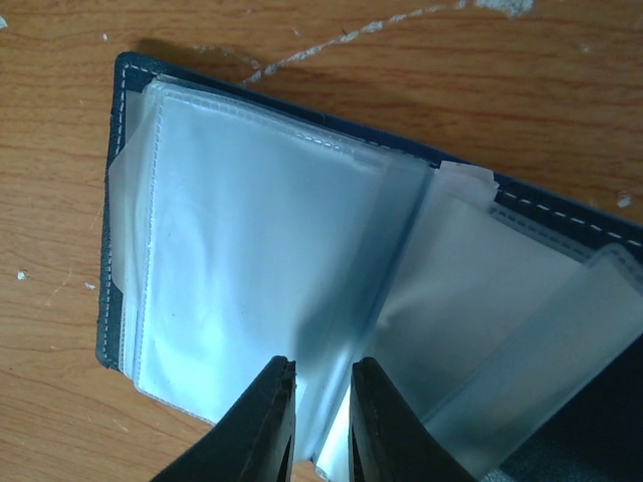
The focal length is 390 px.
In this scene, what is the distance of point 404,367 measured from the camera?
0.09 metres

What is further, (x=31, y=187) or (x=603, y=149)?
(x=31, y=187)

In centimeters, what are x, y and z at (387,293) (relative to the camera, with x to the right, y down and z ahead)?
(1.4, 1.2, 8.3)

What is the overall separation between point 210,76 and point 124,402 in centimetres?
12.5

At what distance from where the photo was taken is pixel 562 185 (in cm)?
8.4

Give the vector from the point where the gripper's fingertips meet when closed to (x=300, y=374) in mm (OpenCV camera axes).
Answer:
(-7, 1, 3)

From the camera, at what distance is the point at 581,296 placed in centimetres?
6.7

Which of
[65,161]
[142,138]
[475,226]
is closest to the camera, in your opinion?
[475,226]

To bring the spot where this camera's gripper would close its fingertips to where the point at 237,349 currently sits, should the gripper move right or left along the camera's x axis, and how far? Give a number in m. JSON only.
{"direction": "left", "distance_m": 0.022}

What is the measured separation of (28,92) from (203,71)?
6.1 centimetres

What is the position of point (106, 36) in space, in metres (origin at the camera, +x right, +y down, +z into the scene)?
(-0.057, -0.054, 0.104)

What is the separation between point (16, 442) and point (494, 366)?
214 mm

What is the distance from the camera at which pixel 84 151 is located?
0.12 m

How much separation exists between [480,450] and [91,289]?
0.419 ft

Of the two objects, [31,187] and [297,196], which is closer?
[297,196]

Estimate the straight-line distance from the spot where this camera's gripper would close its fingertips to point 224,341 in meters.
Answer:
0.03

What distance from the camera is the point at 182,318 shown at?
0.10 metres

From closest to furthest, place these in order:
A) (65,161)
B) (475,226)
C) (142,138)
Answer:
(475,226) < (142,138) < (65,161)

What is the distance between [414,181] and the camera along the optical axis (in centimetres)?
8.0

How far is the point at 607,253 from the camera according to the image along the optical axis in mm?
66

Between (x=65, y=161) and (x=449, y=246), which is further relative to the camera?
(x=65, y=161)

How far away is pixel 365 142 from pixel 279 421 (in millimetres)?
57

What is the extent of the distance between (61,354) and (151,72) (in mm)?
118

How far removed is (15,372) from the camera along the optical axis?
16.3cm

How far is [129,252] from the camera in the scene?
104 millimetres

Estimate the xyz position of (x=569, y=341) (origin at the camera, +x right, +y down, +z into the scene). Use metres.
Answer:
(0.044, 0.018, 0.069)

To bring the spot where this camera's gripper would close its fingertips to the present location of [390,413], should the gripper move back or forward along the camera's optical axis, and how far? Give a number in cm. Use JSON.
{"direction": "back", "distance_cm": 3.1}
